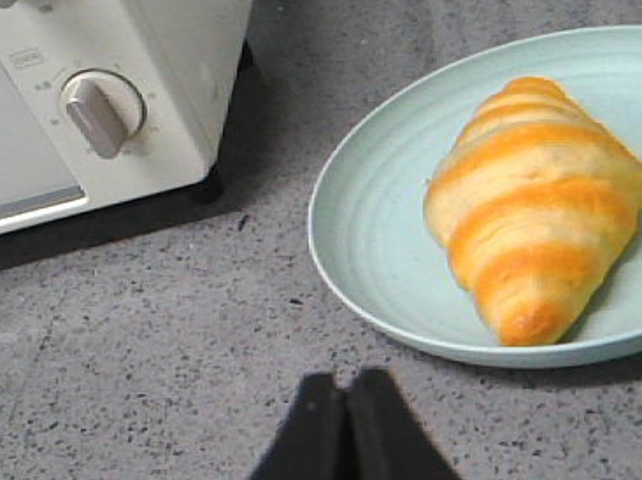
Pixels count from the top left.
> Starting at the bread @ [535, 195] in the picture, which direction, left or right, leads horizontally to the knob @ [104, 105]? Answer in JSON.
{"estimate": "left"}
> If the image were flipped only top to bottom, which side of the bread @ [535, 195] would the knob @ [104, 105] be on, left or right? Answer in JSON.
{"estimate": "left"}
